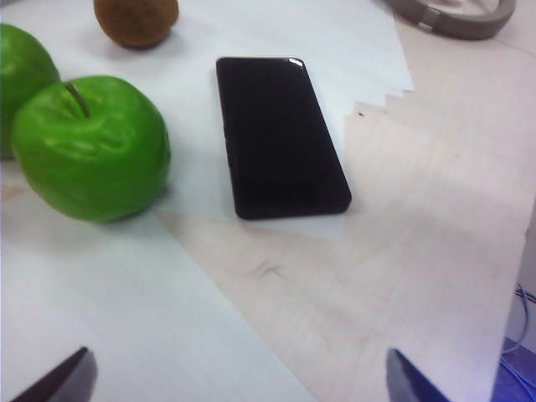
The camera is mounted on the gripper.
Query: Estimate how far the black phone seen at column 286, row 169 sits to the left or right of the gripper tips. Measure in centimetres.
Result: 1.5 to the right
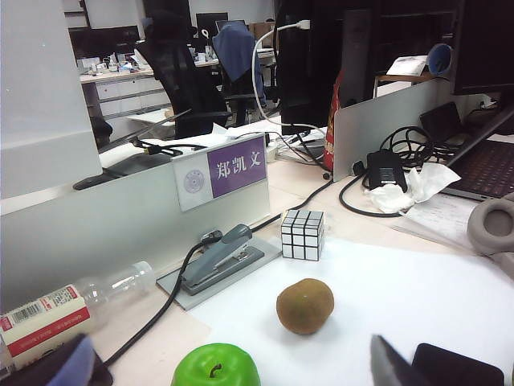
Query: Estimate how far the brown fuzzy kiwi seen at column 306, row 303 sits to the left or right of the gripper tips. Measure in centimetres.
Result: 5.5 to the right
